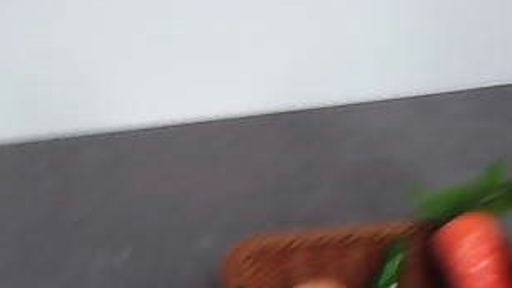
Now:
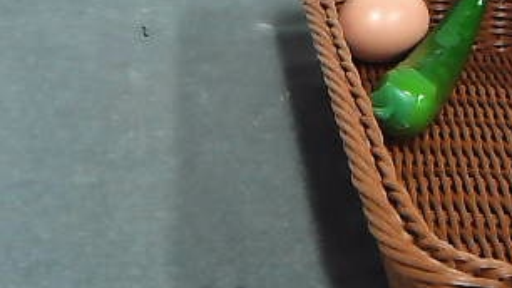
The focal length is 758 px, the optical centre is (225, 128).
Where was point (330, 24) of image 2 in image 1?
out of view
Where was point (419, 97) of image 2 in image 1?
out of view
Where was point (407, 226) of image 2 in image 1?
out of view
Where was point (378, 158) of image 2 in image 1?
out of view
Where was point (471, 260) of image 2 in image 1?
out of view
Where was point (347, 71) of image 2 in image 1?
out of view
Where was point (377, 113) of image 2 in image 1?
out of view
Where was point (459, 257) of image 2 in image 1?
out of view
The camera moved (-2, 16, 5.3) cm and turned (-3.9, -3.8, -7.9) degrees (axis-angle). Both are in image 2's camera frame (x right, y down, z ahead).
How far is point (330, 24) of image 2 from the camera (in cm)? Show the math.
In image 1: out of view, so can't triangulate
Depth by eye ≈ 36.1 cm
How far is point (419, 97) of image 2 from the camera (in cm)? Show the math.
In image 1: out of view, so can't triangulate
Depth by eye ≈ 35.4 cm
